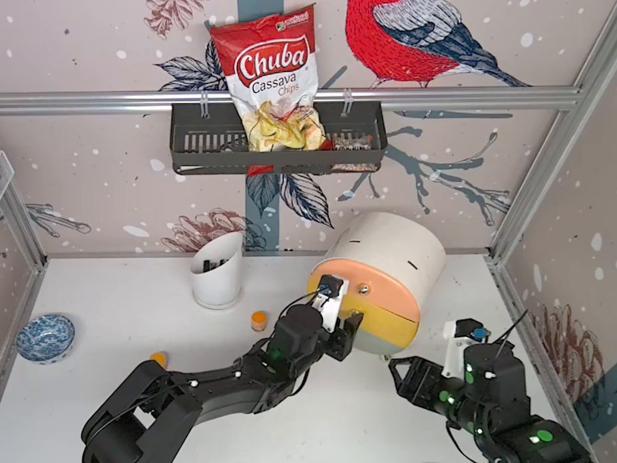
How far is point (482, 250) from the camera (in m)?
1.260
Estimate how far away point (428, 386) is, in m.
0.698
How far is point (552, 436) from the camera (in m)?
0.553
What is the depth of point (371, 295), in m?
0.884
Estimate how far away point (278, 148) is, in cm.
87.7
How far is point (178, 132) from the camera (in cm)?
95.0
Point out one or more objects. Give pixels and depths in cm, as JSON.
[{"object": "red Chuba chips bag", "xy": [269, 62], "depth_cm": 80.6}, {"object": "white utensil holder cup", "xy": [217, 268], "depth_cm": 99.5}, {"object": "blue patterned bowl", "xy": [46, 339], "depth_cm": 104.6}]
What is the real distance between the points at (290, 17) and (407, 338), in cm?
59.8
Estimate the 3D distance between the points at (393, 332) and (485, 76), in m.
0.534
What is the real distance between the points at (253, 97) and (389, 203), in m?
0.509
